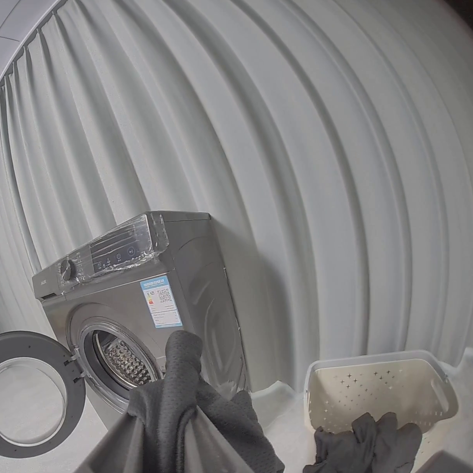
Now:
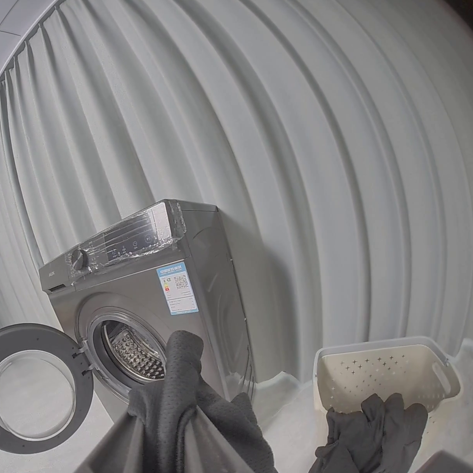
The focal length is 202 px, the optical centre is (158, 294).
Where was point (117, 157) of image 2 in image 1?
[111, 165]
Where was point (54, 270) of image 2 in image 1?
[46, 279]
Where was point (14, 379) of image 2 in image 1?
[6, 385]
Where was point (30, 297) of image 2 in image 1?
[29, 302]
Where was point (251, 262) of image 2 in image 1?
[245, 271]
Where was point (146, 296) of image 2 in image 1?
[132, 308]
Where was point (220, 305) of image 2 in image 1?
[208, 317]
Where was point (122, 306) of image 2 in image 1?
[109, 316]
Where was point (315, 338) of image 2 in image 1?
[312, 348]
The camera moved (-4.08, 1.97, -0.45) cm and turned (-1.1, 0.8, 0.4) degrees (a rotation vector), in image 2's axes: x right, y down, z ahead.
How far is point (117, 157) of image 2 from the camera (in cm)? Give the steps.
Same point in image 1: (111, 165)
Lens distortion: too large to triangulate
Estimated depth ≈ 84.8 cm
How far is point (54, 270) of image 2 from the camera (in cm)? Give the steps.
Same point in image 1: (46, 279)
Lens distortion: too large to triangulate
Estimated depth ≈ 63.7 cm
